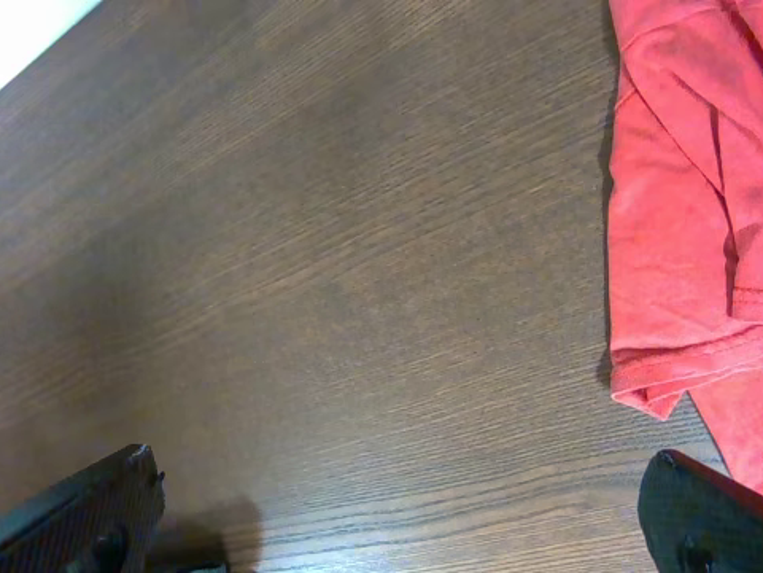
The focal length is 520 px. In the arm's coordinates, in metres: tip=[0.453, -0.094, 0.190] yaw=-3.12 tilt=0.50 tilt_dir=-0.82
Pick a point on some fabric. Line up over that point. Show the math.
Fabric: pixel (760, 229)
Spot straight below the gripper: (529, 329)
Offset right in the image ≈ 0.102 m
Offset up in the image ≈ 0.052 m
Image right, in the arm's axes = (cos(yaw), sin(yaw)) = (cos(-3.12), sin(-3.12)) = (-1.000, -0.022)
Image up, in the arm's axes = (-sin(yaw), cos(yaw)) = (0.022, -1.000)
Move = offset right × image right + offset up × image up = 0.102 × (-1.000, -0.022) + 0.052 × (0.022, -1.000) = (-0.101, -0.054) m
Goal = tip + move = (0.453, -0.094) + (-0.101, -0.054) = (0.352, -0.148) m
Length of the move = √((-0.101)² + (-0.054)²) = 0.115 m
Lined up before moving (within 0.02 m)? 0.115 ≥ 0.02, so no
